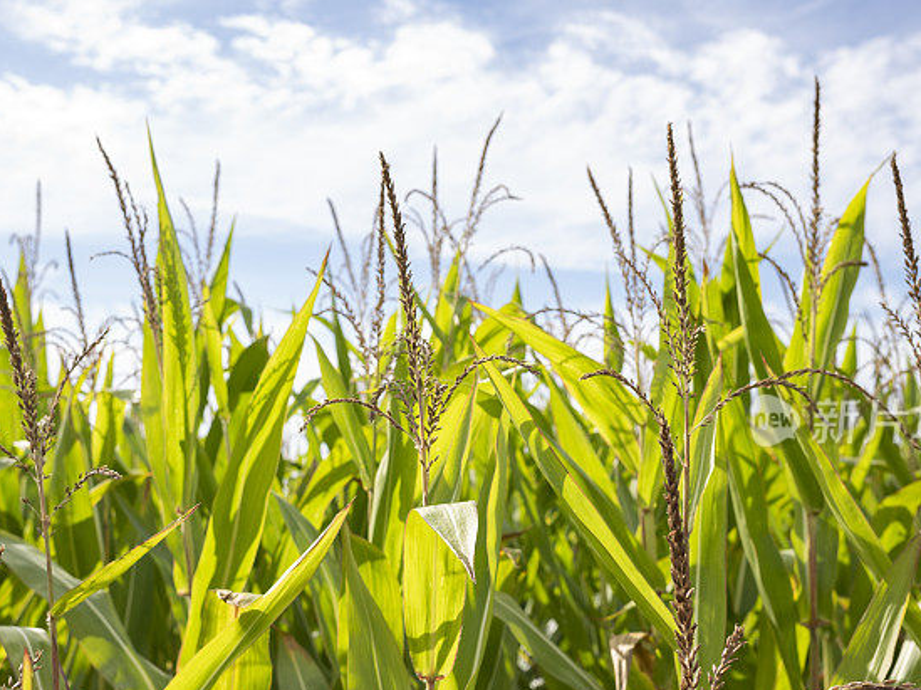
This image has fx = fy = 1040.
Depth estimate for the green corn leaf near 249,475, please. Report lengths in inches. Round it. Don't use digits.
forty-eight inches
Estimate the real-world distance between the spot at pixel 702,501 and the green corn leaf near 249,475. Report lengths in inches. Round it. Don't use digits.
twenty-one inches
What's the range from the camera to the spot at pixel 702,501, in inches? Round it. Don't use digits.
forty-seven inches
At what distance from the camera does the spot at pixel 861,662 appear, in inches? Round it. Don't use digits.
forty-four inches
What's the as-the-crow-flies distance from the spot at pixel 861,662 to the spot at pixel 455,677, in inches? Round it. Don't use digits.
seventeen inches
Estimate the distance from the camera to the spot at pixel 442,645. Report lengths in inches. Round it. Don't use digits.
forty-one inches
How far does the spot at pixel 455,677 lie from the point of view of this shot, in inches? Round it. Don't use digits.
forty-three inches
